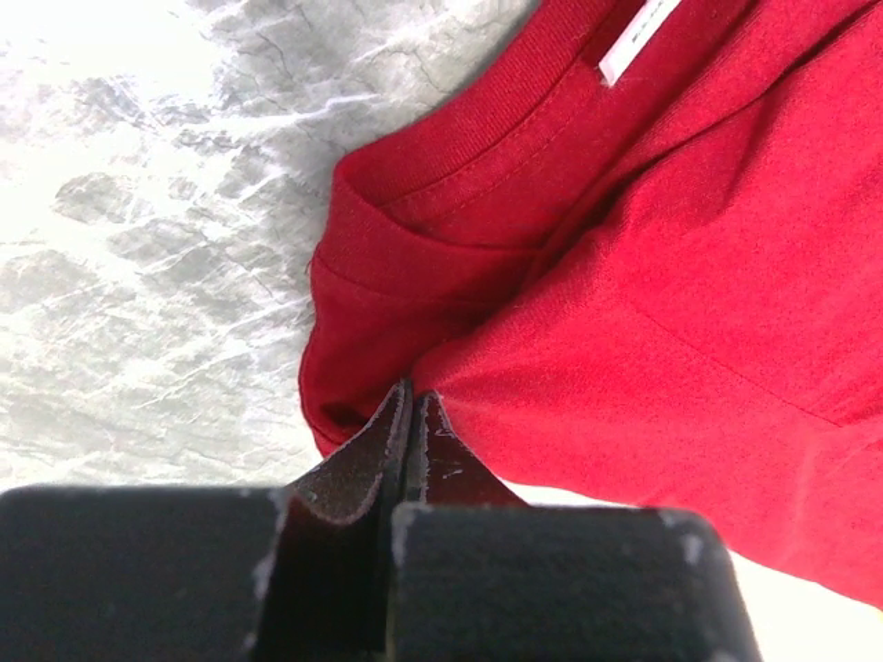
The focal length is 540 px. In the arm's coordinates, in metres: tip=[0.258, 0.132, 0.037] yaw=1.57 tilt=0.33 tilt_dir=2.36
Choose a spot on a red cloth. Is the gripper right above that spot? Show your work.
Red cloth: pixel (627, 275)
Spot straight below the gripper: (407, 359)
Offset right in the picture ≈ 0.066 m
Offset up in the picture ≈ 0.022 m
Picture right, in the arm's axes = (cos(yaw), sin(yaw)) = (cos(1.57), sin(1.57)) = (0.001, 1.000)
Picture up, in the arm's axes = (-sin(yaw), cos(yaw)) = (-1.000, 0.001)
Move = offset right × picture right + offset up × picture up = 0.066 × (0.001, 1.000) + 0.022 × (-1.000, 0.001) = (-0.022, 0.066) m
Goal = tip + move = (0.258, 0.132) + (-0.022, 0.066) = (0.236, 0.198) m
Length of the move = √((-0.022)² + 0.066²) = 0.070 m
Lined up (within 0.02 m)? 0.070 ≥ 0.02, so no
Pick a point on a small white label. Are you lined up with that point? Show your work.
Small white label: pixel (621, 51)
Spot straight below the gripper: (407, 359)
Offset right in the picture ≈ 0.050 m
Offset up in the picture ≈ 0.083 m
Picture right, in the arm's axes = (cos(yaw), sin(yaw)) = (cos(1.57), sin(1.57)) = (0.001, 1.000)
Picture up, in the arm's axes = (-sin(yaw), cos(yaw)) = (-1.000, 0.001)
Move = offset right × picture right + offset up × picture up = 0.050 × (0.001, 1.000) + 0.083 × (-1.000, 0.001) = (-0.083, 0.050) m
Goal = tip + move = (0.258, 0.132) + (-0.083, 0.050) = (0.175, 0.182) m
Length of the move = √((-0.083)² + 0.050²) = 0.097 m
Lined up (within 0.02 m)? 0.097 ≥ 0.02, so no
